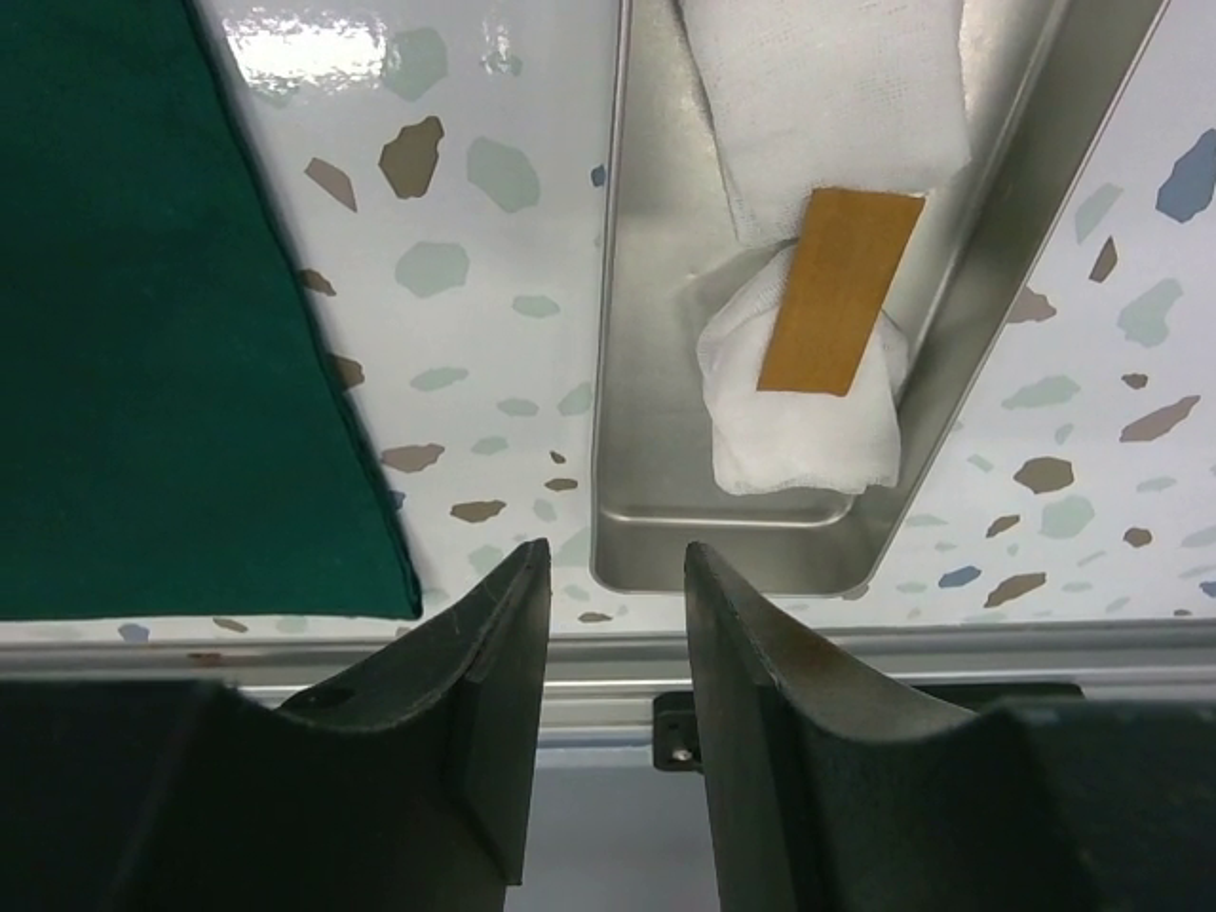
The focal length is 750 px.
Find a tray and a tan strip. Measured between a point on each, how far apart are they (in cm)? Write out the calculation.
Tray: at (656, 285), depth ≈ 18.7 cm
Tan strip: at (838, 289), depth ≈ 17.9 cm
Gap in the image plane ≈ 4.3 cm
Depth gap = 18.7 - 17.9 = 0.8 cm
Straight-line distance = √(gap in the image plane² + depth gap²) = √(4.3² + 0.8²) = 4.4 cm
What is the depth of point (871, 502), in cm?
23.5
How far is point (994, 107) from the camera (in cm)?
15.5
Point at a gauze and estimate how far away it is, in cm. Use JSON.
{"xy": [817, 114], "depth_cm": 14.9}
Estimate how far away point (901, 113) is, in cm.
14.7
